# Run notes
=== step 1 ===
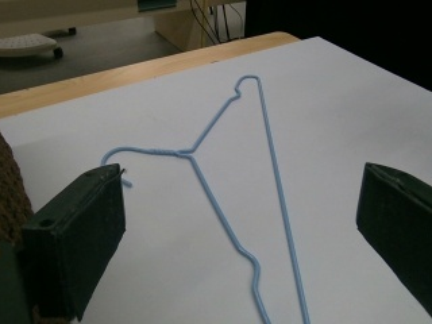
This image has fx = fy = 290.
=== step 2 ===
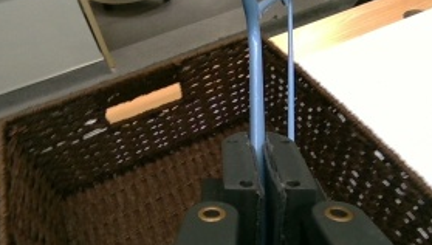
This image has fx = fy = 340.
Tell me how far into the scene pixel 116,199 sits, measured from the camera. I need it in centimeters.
36.1
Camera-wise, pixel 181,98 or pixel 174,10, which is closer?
pixel 181,98
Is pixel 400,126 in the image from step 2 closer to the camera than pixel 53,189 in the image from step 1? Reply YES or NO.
NO
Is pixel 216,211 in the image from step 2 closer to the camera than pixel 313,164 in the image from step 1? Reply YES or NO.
YES
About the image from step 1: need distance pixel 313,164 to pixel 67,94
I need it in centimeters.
37.5
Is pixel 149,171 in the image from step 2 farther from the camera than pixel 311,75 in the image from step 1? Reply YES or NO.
NO
